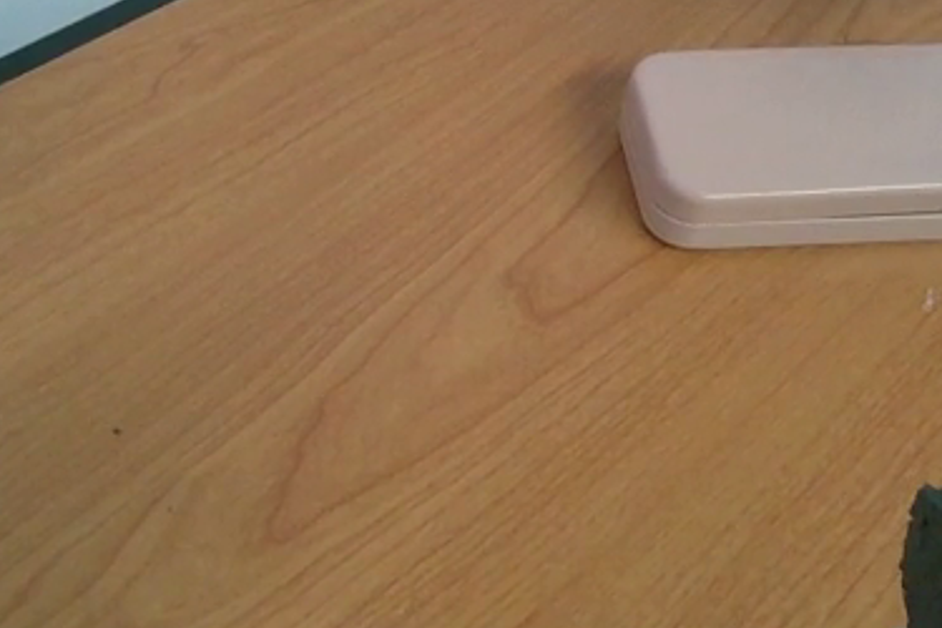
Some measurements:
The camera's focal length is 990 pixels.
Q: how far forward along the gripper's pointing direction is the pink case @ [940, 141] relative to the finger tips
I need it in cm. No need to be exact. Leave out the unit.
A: 24
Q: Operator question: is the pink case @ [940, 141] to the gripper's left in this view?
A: Nope.
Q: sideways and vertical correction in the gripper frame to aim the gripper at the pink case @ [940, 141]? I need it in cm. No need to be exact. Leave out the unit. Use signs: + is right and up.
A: 17, -5
